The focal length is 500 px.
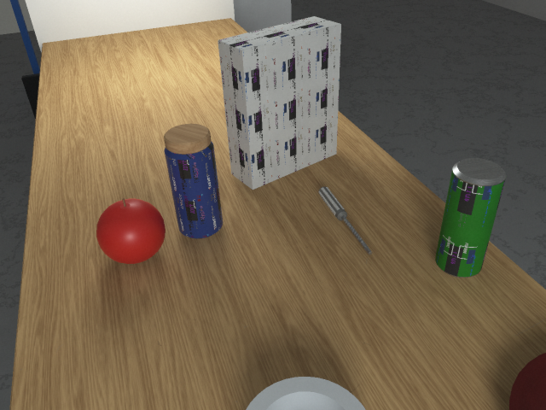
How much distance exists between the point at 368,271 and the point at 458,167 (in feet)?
0.524

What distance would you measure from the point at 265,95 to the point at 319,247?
222 millimetres

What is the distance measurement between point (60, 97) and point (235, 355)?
32.17 inches

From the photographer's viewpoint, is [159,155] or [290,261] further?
[159,155]

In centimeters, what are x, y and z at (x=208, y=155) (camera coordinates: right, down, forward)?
(-7.7, -5.9, 59.6)

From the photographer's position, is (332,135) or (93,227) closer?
(93,227)

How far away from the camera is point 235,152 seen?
2.463ft

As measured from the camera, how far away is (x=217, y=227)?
0.658m

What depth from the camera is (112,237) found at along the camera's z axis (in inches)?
22.70

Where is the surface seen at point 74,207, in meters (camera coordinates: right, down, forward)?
(-0.291, 0.004, 0.730)

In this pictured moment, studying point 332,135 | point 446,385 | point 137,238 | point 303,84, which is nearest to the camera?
point 446,385

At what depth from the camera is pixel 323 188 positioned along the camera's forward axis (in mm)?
717

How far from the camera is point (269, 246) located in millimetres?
640

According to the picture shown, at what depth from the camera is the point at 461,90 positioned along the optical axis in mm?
2813

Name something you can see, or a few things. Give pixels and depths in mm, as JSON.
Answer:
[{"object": "can", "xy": [469, 216], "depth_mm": 526}, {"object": "screwdriver", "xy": [339, 213], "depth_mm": 669}]

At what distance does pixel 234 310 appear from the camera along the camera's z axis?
551 mm

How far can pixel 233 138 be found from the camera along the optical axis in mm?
739

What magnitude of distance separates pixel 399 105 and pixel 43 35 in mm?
1835
